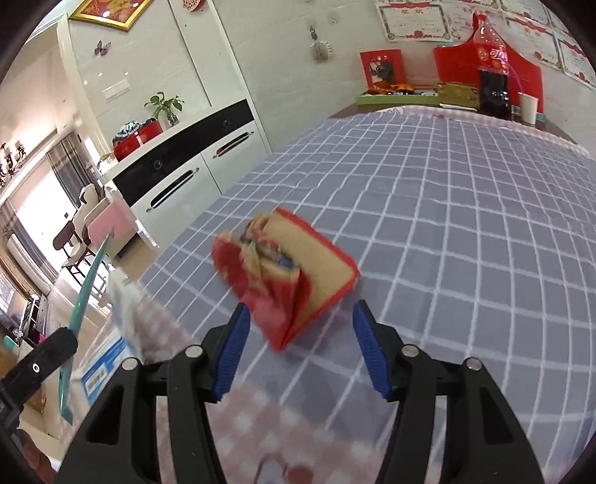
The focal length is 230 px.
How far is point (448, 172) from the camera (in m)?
0.244
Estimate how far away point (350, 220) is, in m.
0.230
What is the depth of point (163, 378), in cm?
6.3
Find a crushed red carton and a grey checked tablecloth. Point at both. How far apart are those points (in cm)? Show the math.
Crushed red carton: at (287, 271), depth ≈ 14.0 cm
Grey checked tablecloth: at (447, 223), depth ≈ 18.8 cm
Difference across the image ≈ 15.5 cm
Depth difference = 18.8 - 14.0 = 4.8 cm
Distance = √(difference across the image² + depth difference²) = √(15.5² + 4.8²) = 16.2 cm
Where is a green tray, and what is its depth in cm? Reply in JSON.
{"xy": [394, 97], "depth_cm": 58.0}
